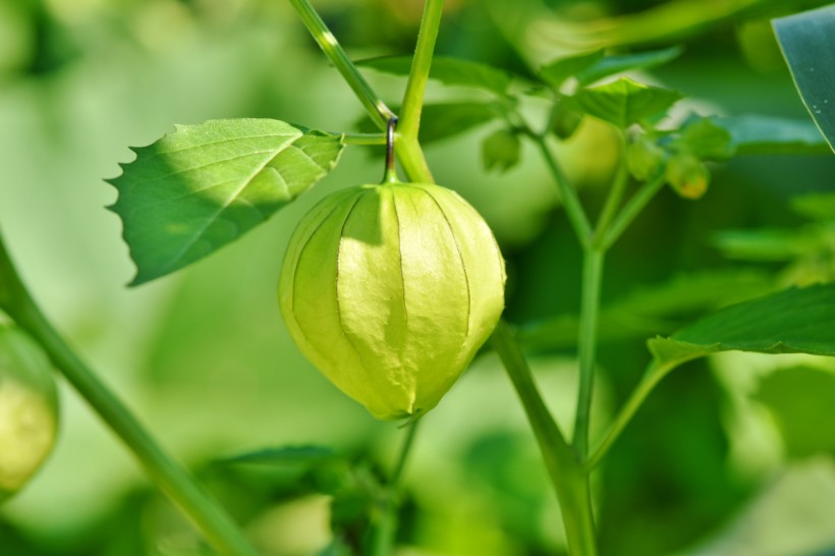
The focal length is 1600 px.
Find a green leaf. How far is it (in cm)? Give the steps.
Pixel: (213, 186)
Opposite edges: (123, 233), (339, 135)
Size in pixels = √((339 − 123)² + (233 − 135)²) = 237 px
Real size ≈ 3.5 cm
Distance from the camera = focal length × real size ÷ size in pixels = 1600 × 3.5 ÷ 237 = 23.6 cm
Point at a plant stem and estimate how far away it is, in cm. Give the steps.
Pixel: (552, 447)
Opposite edges: (499, 321), (595, 553)
Size in pixels = √((595 − 499)² + (553 − 321)²) = 251 px
Real size ≈ 4.5 cm
Distance from the camera = focal length × real size ÷ size in pixels = 1600 × 4.5 ÷ 251 = 28.7 cm
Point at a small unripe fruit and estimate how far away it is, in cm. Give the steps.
Pixel: (391, 292)
Opposite edges: (381, 417), (401, 184)
Size in pixels = √((401 − 381)² + (417 − 184)²) = 234 px
Real size ≈ 3.8 cm
Distance from the camera = focal length × real size ÷ size in pixels = 1600 × 3.8 ÷ 234 = 26.0 cm
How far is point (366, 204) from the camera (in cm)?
25.9
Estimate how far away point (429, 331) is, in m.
0.261
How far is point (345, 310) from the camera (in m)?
0.259
